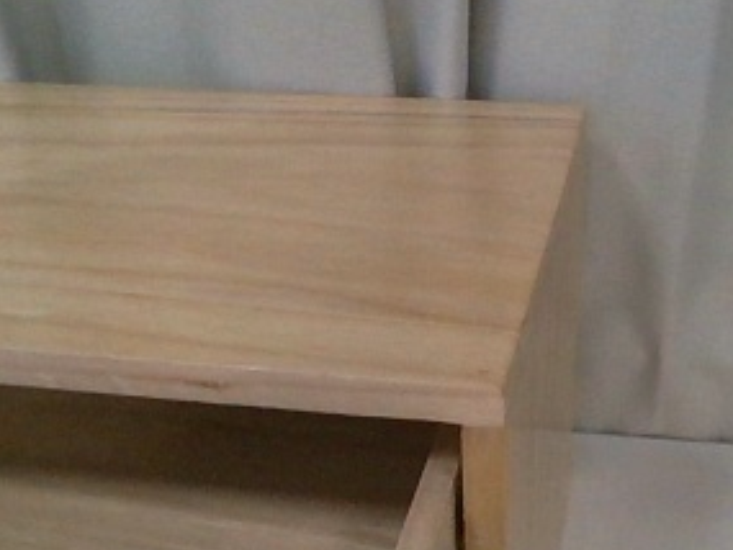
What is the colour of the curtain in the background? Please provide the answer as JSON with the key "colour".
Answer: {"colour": "grey"}
How far does the light wood cabinet at 132,235 lie from the point of view of this shot (meters)? Round it.
Answer: 0.37
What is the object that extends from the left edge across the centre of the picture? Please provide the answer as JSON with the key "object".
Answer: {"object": "wooden cabinet"}
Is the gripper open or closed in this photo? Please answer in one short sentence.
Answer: The gripper is not visible in this photo, so its state cannot be determined.
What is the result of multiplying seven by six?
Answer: Forty-two
